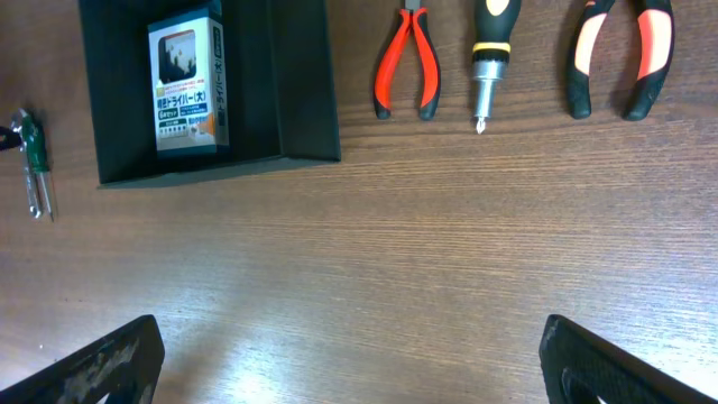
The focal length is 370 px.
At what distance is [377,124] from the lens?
0.300 metres

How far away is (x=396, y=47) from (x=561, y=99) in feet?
0.406

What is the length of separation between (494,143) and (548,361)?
207 millimetres

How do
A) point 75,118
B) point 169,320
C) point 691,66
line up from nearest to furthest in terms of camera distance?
point 691,66
point 169,320
point 75,118

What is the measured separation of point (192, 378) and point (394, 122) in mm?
347

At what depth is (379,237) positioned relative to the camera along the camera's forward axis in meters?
0.304

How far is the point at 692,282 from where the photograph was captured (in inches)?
8.90

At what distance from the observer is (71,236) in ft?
1.527

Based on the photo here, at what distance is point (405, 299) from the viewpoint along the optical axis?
0.979ft

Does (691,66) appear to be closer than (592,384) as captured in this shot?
No

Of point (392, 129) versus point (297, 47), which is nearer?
point (297, 47)

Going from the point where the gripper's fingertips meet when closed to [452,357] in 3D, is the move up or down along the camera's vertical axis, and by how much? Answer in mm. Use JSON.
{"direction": "down", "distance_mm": 89}

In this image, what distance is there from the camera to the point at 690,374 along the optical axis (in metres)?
0.229

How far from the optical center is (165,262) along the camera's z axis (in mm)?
402

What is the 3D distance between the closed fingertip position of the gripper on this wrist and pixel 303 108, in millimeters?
204

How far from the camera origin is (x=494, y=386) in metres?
0.275

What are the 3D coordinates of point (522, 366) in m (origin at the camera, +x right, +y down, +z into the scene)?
(0.123, 0.122, 0.267)

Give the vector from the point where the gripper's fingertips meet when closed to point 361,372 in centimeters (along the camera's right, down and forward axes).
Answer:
(0.6, 11.5, 22.2)

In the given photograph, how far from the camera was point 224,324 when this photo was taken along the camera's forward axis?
0.373 m

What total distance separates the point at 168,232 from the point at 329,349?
0.218 metres

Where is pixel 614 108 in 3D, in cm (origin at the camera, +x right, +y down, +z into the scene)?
(17.0, -6.1, 23.7)

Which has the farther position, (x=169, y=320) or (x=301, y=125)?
(x=169, y=320)

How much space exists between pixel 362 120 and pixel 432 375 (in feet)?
0.708

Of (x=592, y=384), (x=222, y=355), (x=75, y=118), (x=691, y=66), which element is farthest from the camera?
(x=75, y=118)

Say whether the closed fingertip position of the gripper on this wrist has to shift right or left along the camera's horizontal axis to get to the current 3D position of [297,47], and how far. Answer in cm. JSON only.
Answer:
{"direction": "left", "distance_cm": 4.2}

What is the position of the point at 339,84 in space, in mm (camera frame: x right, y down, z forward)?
(-14, -99, 311)

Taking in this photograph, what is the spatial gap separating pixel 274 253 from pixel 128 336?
27.0 centimetres
